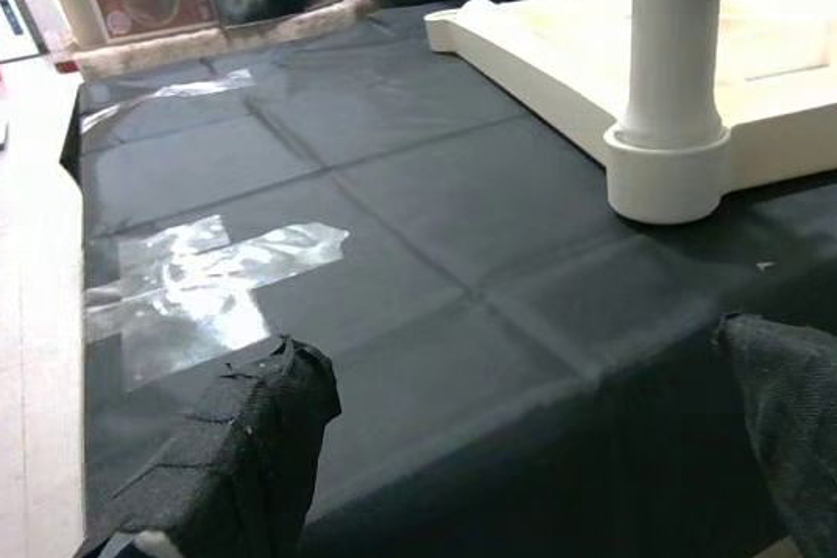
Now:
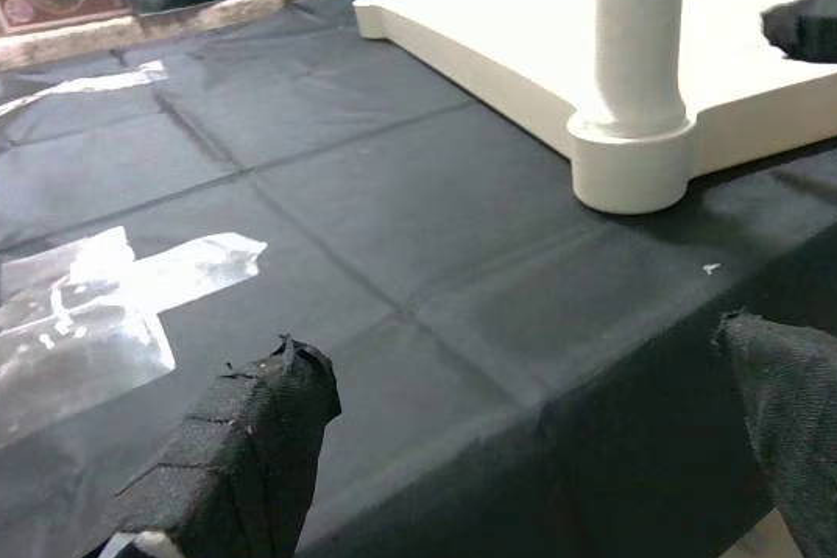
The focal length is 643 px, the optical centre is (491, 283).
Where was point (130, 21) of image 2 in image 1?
[215, 32]
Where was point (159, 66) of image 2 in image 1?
[247, 73]
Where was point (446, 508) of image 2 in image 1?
[510, 462]
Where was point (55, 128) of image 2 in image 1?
[155, 128]
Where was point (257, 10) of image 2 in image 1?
[332, 23]
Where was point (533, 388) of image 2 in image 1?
[593, 363]
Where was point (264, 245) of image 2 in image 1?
[346, 234]
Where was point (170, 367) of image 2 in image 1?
[266, 334]
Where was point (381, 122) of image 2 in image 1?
[451, 127]
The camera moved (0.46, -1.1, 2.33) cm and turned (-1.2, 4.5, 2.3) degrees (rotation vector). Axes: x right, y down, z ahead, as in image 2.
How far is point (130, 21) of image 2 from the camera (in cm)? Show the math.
Match in image 1: (215, 32)
Lens distortion: small
With the camera's turn undone = (215, 32) rotated by (1.2, -4.5, -2.3) degrees = (139, 19)
Parallax in x = 139 - 130 = 9 px, too small to triangulate
Depth ≈ 108.3 cm
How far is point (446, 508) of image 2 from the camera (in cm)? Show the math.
Match in image 1: (510, 462)
Lens distortion: small
With the camera's turn undone = (510, 462) rotated by (1.2, -4.5, -2.3) degrees = (466, 448)
Parallax in y = 448 - 508 = -60 px
Pixels from centre = 448 - 283 = 165 px
Depth = (focal length × move down - pixels from centre × move ahead) / parallax = (643 × (-1.1) - 165 × 2.33) / (-60) = (-707.3 - 384.45) / (-60) = -1091.75 / (-60) = 18.2 cm
